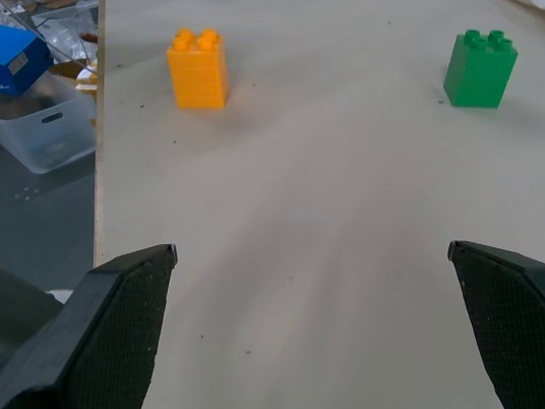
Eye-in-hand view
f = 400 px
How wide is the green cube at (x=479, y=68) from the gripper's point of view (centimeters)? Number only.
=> 4.1
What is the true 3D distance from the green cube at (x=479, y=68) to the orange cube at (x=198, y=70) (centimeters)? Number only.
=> 17.9
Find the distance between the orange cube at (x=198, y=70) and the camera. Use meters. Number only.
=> 0.250
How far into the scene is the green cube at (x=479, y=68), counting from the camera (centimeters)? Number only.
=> 25.5
